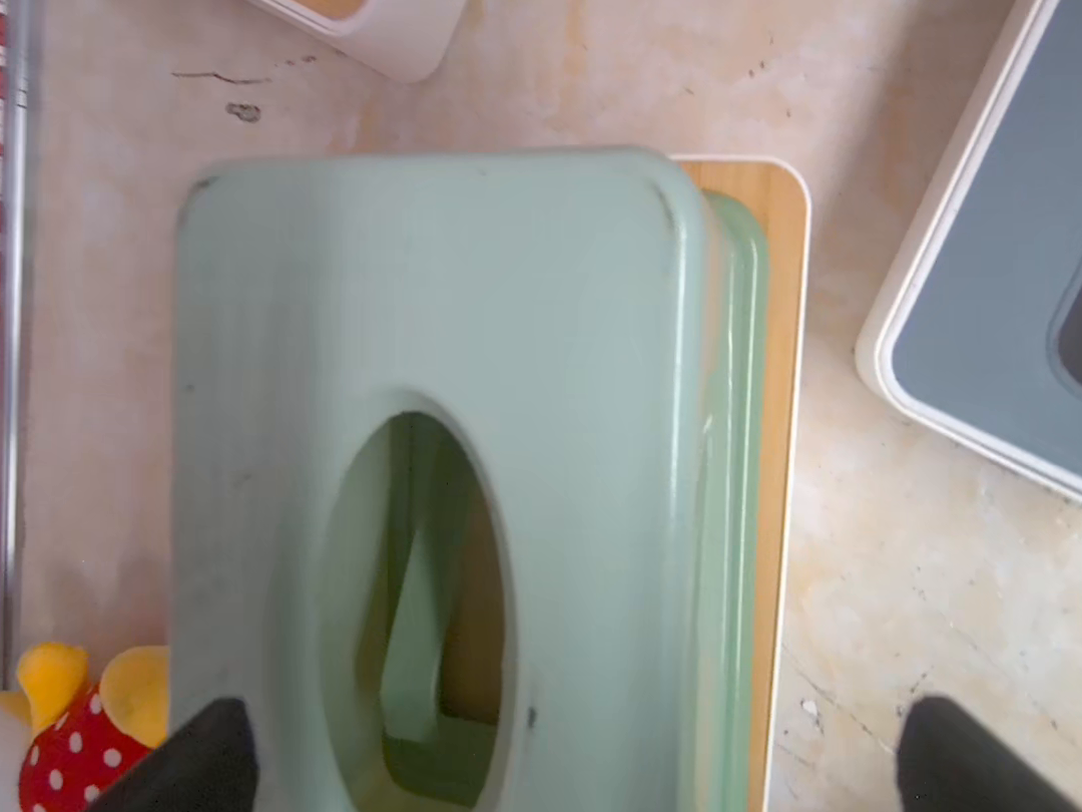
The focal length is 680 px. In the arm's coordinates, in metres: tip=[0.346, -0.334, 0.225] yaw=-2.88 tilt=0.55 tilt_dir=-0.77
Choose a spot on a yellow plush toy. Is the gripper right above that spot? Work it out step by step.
Yellow plush toy: pixel (6, 759)
Spot straight below the gripper: (608, 678)
Error right in the image ≈ -0.342 m
Error up in the image ≈ -0.135 m
Image right, in the arm's axes = (cos(yaw), sin(yaw)) = (cos(-2.88), sin(-2.88)) = (-0.966, -0.259)
Image up, in the arm's axes = (-sin(yaw), cos(yaw)) = (0.259, -0.966)
Move = error right × image right + error up × image up = -0.342 × (-0.966, -0.259) + (-0.135) × (0.259, -0.966) = (0.295, 0.219) m
Target = tip + move = (0.346, -0.334) + (0.295, 0.219) = (0.641, -0.115) m
Length of the move = √(0.295² + 0.219²) = 0.367 m
Lined up (within 0.02 m)? 0.367 ≥ 0.02, so no
